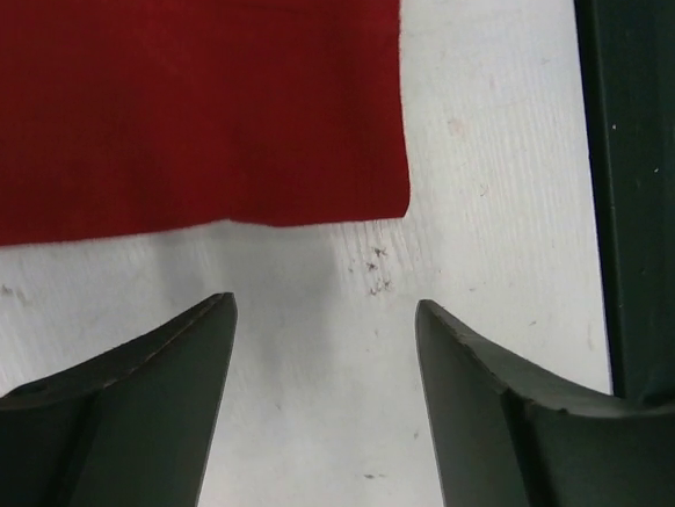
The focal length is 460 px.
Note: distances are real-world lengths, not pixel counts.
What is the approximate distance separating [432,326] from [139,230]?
0.125 metres

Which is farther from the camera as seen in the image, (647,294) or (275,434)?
(647,294)

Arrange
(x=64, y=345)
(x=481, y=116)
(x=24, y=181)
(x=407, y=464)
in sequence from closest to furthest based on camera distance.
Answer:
(x=24, y=181) → (x=64, y=345) → (x=481, y=116) → (x=407, y=464)

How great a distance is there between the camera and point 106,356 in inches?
3.69

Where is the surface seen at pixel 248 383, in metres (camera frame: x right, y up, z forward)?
(-0.040, -0.059, 0.206)

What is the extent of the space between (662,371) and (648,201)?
0.098 m

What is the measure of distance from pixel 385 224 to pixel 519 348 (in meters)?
0.097

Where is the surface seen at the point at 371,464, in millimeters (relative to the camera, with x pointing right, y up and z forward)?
(17, -105, 225)

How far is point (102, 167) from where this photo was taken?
0.560 feet

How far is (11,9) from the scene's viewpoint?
0.511ft

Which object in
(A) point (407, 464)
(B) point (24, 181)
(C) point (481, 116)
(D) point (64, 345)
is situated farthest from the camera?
(A) point (407, 464)

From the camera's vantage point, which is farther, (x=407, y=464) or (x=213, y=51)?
(x=407, y=464)

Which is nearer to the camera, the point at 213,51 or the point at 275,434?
the point at 213,51

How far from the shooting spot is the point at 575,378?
24.2 cm

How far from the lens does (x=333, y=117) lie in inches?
7.42

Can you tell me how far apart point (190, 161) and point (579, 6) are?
0.189m

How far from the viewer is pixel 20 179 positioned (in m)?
0.166

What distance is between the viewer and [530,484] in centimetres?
6.1

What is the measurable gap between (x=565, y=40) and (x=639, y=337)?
0.160 metres

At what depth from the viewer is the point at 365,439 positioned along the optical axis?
0.730 ft

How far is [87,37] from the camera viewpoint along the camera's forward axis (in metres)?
0.162

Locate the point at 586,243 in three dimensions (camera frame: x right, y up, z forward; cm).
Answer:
(12.6, 0.5, 22.9)
